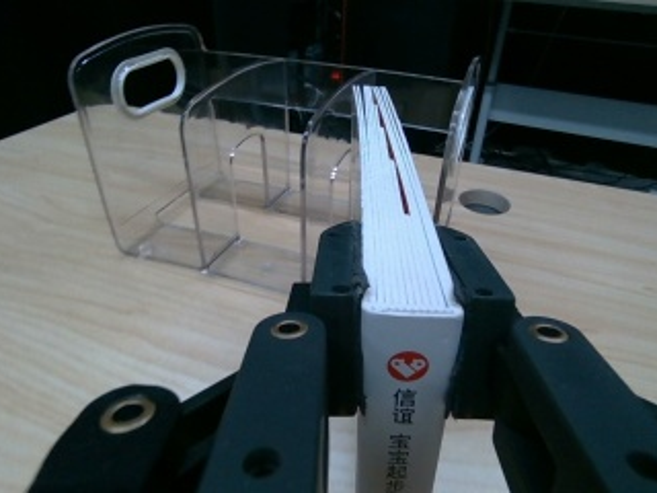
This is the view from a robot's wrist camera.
* **the spot at (214, 358) distance from viewpoint (metres):** 0.274
* **range to the spot at (366, 471) (metres):** 0.092
* **the spot at (107, 68) to the spot at (58, 218) straight line (metres):** 0.163
